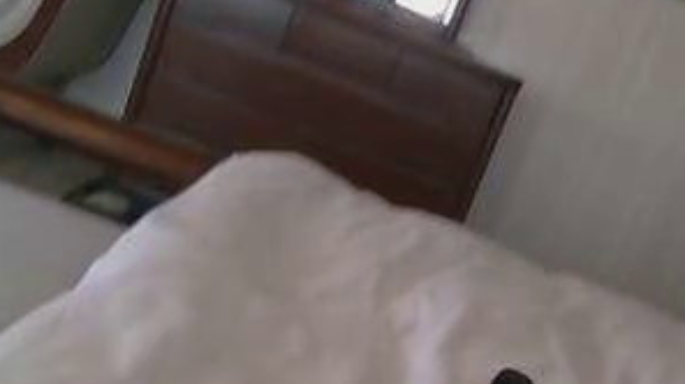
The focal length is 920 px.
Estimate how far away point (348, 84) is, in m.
2.942
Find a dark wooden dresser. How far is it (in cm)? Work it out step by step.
Position in the image: (267, 58)
Endpoints: (152, 28), (496, 140)
Span in pixels = sqrt((496 - 152)^2 + (140 - 28)^2) = 362 px
Actual span: about 114.3 cm
Distance from the camera = focal length * actual span / span in pixels = 920 * 114.3 / 362 = 290.5 cm
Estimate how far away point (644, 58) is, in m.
3.499
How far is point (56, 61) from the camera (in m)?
2.792
